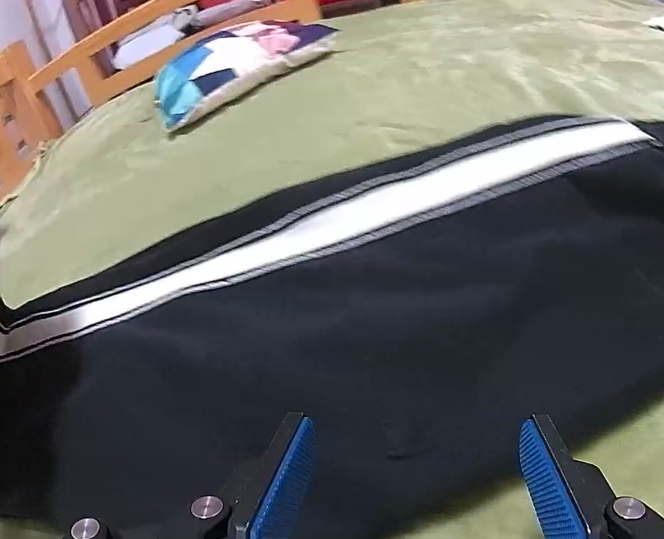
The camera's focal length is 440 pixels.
whats closer to the camera point (593,98) or point (661,477)
Reply in plain English.
Point (661,477) sits closer.
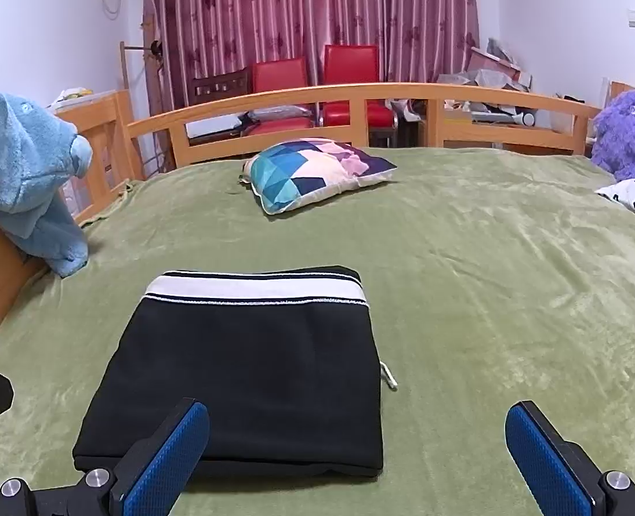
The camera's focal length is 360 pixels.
whats closer to the camera point (467,166) or point (239,409)
Reply in plain English.
Point (239,409) sits closer.
